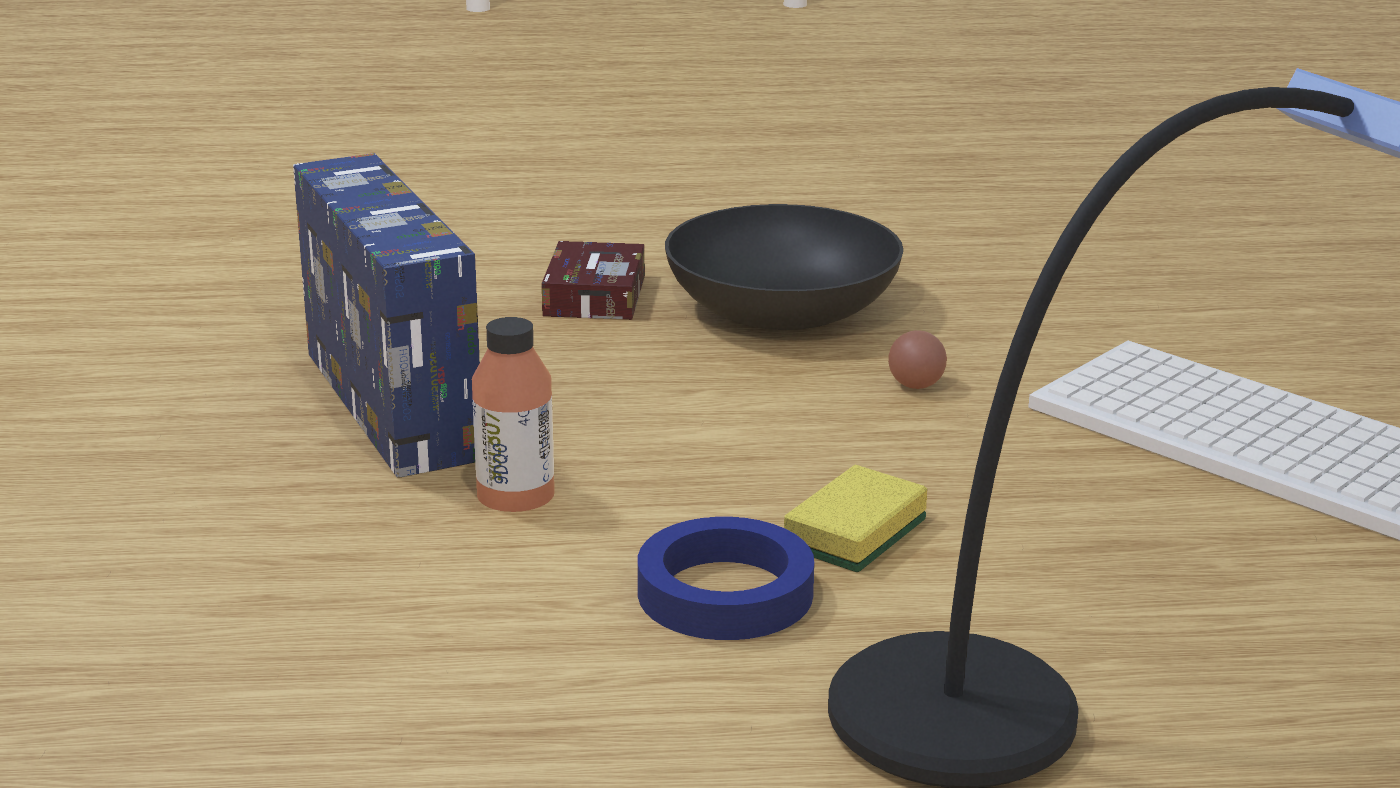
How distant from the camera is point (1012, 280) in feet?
5.69

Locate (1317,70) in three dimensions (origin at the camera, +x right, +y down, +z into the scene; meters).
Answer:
(0.673, -0.353, 2.285)

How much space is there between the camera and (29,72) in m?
2.25

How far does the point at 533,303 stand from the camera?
5.530 feet

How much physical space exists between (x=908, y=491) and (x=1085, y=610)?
14.6 cm

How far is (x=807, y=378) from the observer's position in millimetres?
1559

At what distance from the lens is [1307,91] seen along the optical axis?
1.12 metres

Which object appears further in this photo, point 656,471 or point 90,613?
point 656,471

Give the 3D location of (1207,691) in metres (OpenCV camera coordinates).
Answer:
(0.287, 0.168, 1.183)

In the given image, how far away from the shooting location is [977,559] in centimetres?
111.2

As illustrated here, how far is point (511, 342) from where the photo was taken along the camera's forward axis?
4.363ft

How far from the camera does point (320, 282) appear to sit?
1.51 meters

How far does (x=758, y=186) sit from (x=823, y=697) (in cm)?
84.5

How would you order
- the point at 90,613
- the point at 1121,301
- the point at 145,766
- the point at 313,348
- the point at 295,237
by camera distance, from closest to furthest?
the point at 145,766
the point at 90,613
the point at 313,348
the point at 1121,301
the point at 295,237

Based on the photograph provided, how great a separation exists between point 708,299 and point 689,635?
42.9cm

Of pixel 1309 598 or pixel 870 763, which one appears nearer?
pixel 870 763

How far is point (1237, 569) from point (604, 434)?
0.44 meters
